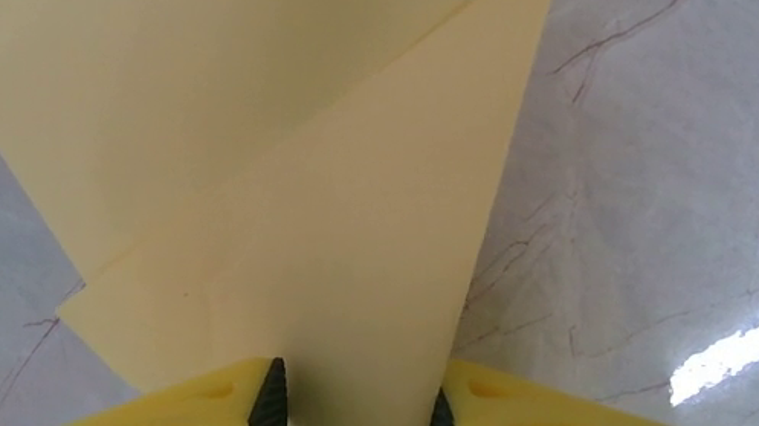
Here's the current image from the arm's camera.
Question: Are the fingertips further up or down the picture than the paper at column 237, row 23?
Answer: Down.

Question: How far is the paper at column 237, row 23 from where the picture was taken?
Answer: 9.9 cm.

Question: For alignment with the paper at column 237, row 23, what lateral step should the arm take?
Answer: Left by 1.9 cm.

